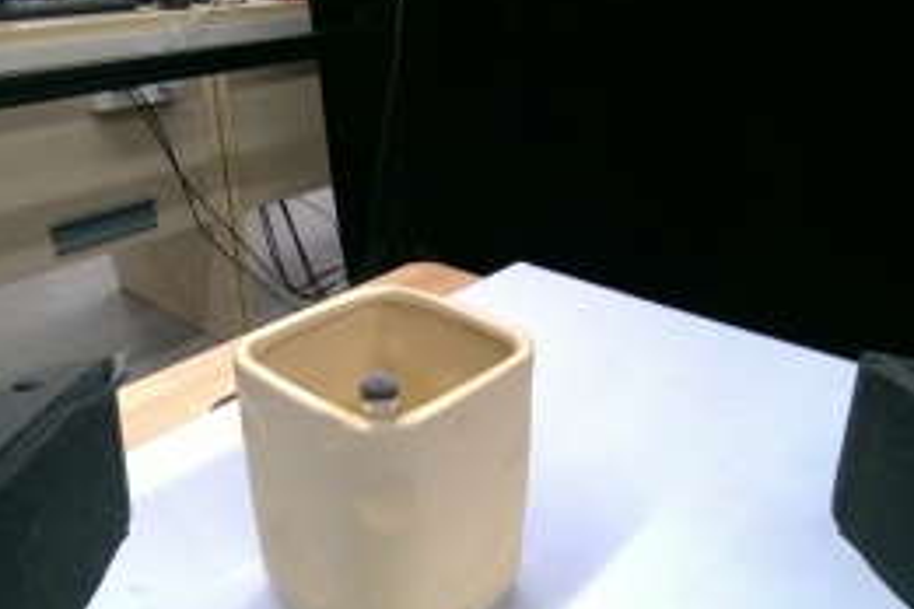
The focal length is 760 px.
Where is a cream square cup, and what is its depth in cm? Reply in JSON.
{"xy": [386, 495], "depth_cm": 22.2}
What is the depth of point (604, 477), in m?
0.361
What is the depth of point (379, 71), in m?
1.338
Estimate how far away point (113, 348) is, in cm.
182.3
